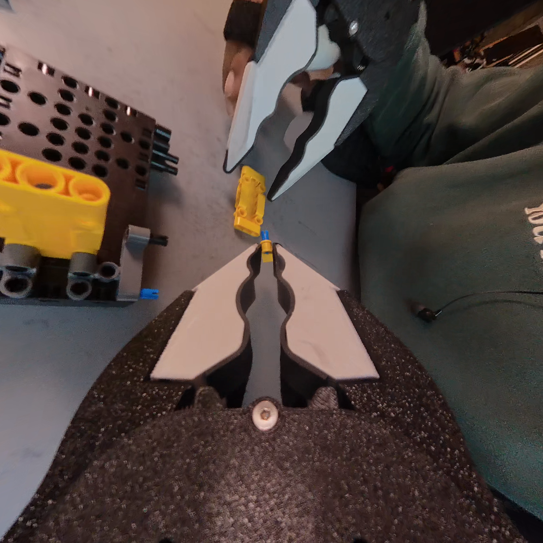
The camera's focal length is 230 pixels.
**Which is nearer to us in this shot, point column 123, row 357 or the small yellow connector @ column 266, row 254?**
Of point column 123, row 357 and the small yellow connector @ column 266, row 254, the one in front from the camera's view is point column 123, row 357.

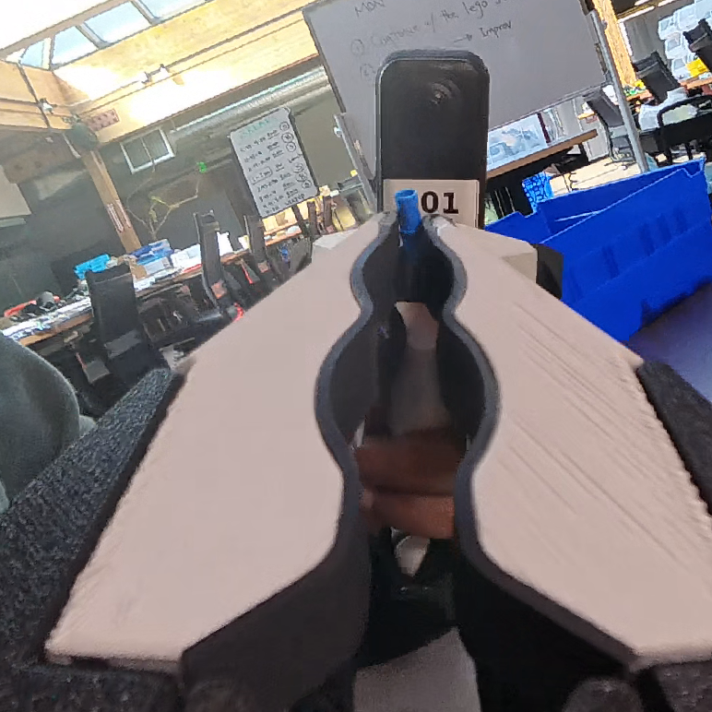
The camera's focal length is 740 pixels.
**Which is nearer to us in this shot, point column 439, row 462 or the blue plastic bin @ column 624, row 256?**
Of point column 439, row 462 and the blue plastic bin @ column 624, row 256, the one in front from the camera's view is point column 439, row 462.

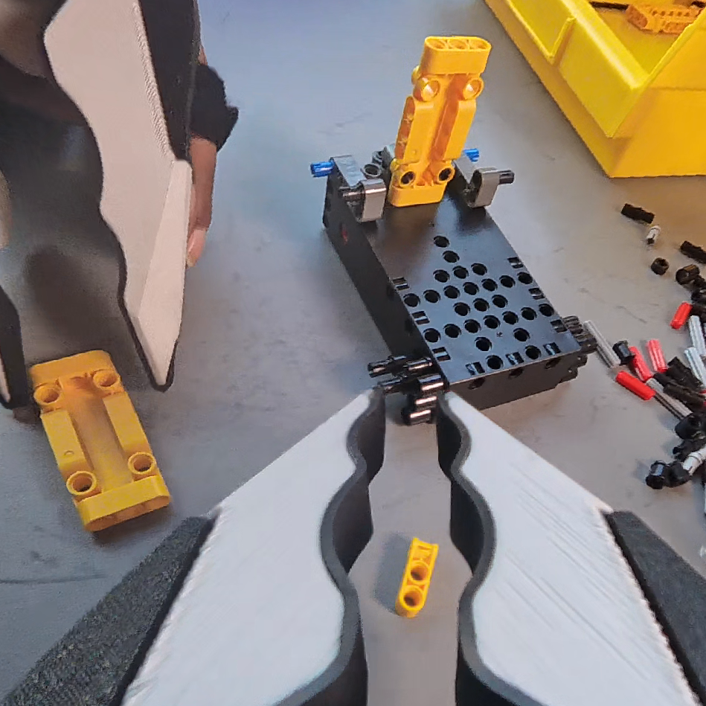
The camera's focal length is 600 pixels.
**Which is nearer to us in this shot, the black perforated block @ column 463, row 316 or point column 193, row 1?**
Of the black perforated block @ column 463, row 316 and point column 193, row 1, the one in front from the camera's view is point column 193, row 1.

